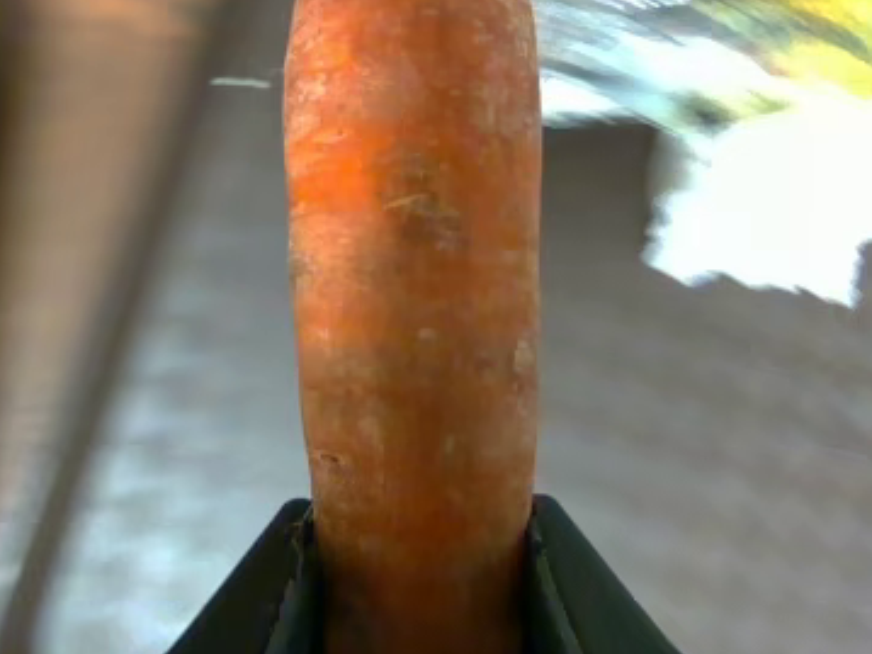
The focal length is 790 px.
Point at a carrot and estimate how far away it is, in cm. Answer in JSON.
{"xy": [414, 98], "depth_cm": 7.6}
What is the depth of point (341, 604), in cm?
8.0
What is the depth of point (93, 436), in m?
0.21
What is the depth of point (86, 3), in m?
0.22
